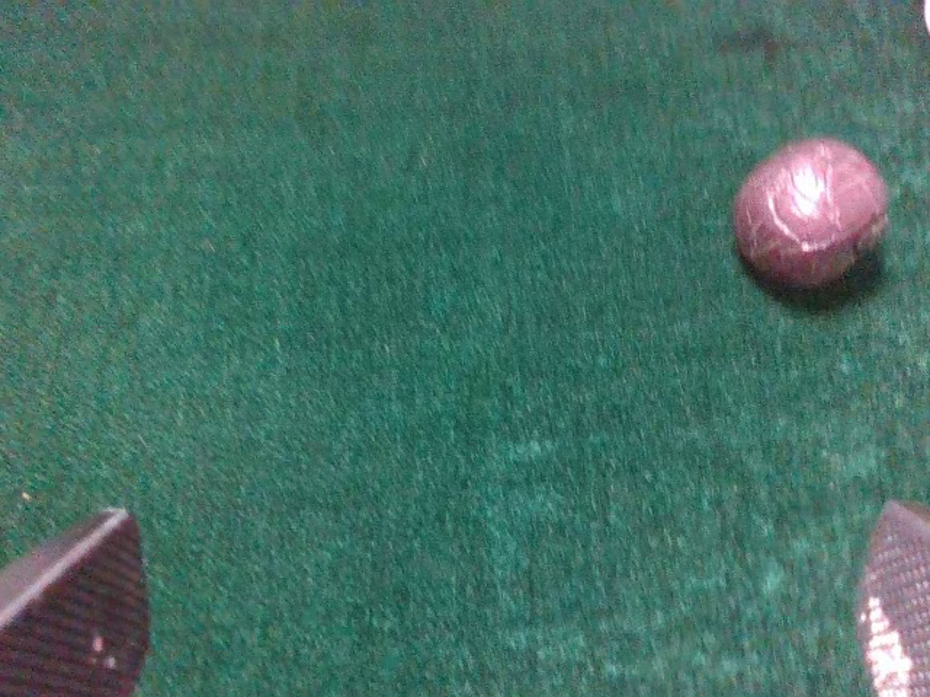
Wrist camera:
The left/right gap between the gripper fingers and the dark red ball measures 13.3 centimeters to the right.
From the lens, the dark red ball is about 35.5 centimeters away.
